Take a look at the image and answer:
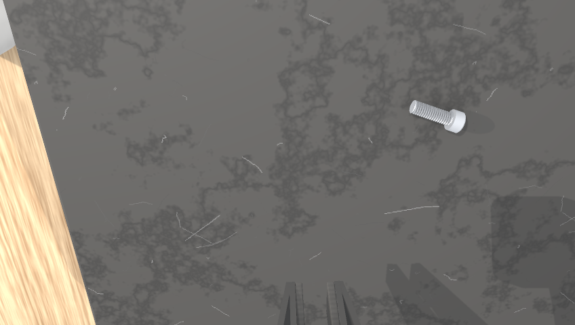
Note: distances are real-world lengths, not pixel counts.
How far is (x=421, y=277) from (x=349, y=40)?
131 millimetres

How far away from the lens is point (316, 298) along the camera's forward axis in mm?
279

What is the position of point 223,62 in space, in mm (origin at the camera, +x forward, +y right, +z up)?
(219, -27, 42)

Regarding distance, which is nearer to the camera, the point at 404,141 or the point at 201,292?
the point at 404,141

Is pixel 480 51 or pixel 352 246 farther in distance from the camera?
pixel 352 246

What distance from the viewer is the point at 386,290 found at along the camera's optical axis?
27.7cm

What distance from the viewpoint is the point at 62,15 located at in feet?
0.688

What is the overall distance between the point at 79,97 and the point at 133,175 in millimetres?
42

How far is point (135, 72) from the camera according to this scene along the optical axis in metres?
0.221

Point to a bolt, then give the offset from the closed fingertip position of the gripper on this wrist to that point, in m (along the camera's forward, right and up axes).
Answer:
(439, 115), offset (0.077, 0.057, 0.057)

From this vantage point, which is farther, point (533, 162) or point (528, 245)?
point (528, 245)

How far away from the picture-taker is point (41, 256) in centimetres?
101.4

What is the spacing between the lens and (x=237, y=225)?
0.843 ft

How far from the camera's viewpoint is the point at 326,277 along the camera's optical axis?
0.893 feet

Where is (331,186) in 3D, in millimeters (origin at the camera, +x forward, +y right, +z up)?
(247, 20, -11)

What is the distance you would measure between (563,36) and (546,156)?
0.182 feet

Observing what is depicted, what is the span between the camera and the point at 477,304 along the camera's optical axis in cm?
28.1

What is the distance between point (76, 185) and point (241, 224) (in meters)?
0.079
